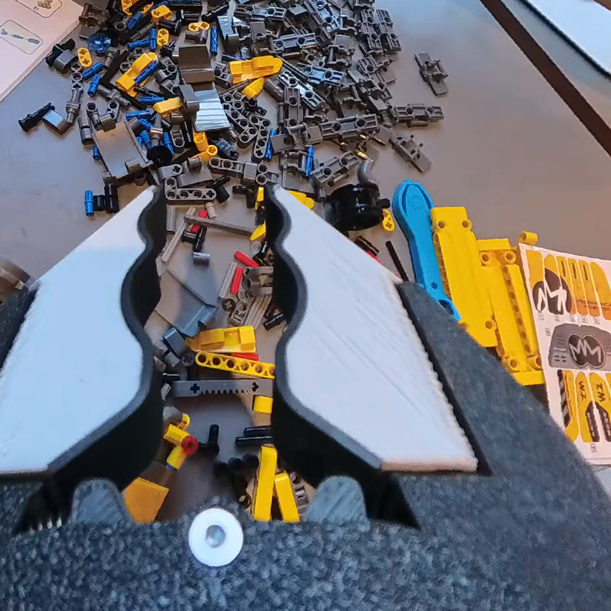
- farther of the point at x=182, y=355 and the point at x=584, y=113: The point at x=584, y=113.
- the point at x=559, y=411 depth estimate: 31 cm.
- camera depth of the point at x=379, y=329: 9 cm.
- Euclidean distance the point at x=266, y=439 to the point at x=496, y=94: 31 cm.
- estimated depth of the point at x=510, y=186: 36 cm.
